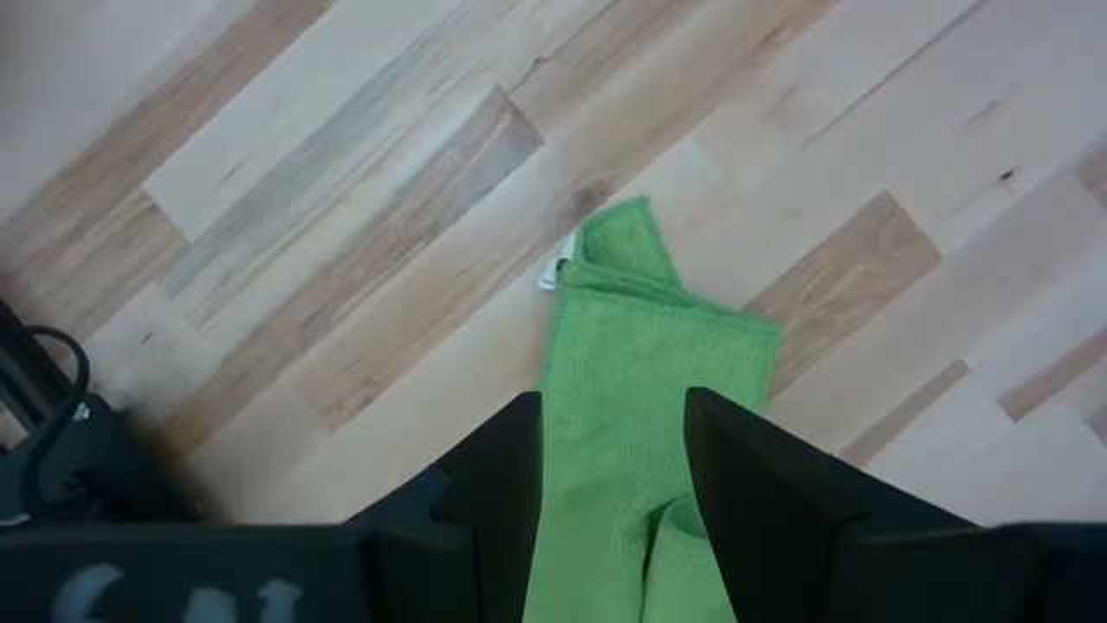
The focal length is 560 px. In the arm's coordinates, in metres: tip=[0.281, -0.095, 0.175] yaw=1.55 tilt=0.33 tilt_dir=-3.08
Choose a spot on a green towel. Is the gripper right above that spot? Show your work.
Green towel: at (647, 343)
Spot straight below the gripper: (590, 349)
Offset right in the image ≈ 0.028 m
Offset up in the image ≈ 0.004 m
Image right, in the arm's axes = (cos(yaw), sin(yaw)) = (cos(1.55), sin(1.55)) = (0.021, 1.000)
Image up, in the arm's axes = (-sin(yaw), cos(yaw)) = (-1.000, 0.021)
Move = offset right × image right + offset up × image up = 0.028 × (0.021, 1.000) + 0.004 × (-1.000, 0.021) = (-0.003, 0.028) m
Goal = tip + move = (0.281, -0.095) + (-0.003, 0.028) = (0.278, -0.067) m
Distance to move = √((-0.003)² + 0.028²) = 0.028 m
Lined up (within 0.02 m)? 0.028 ≥ 0.02, so no
